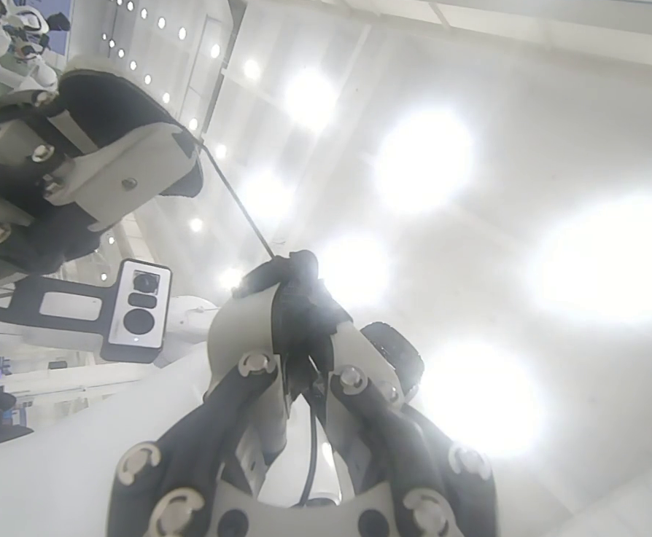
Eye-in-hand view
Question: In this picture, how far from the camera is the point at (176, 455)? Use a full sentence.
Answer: From the lens, the point at (176, 455) is about 64 mm away.

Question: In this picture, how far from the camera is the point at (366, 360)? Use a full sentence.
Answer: From the lens, the point at (366, 360) is about 95 mm away.

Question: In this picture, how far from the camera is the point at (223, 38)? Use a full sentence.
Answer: From the lens, the point at (223, 38) is about 5324 mm away.

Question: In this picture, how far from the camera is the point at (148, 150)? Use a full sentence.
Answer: From the lens, the point at (148, 150) is about 117 mm away.

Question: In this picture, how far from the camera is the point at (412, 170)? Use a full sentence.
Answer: From the lens, the point at (412, 170) is about 4162 mm away.

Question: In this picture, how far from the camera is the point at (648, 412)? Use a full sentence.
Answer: From the lens, the point at (648, 412) is about 3327 mm away.

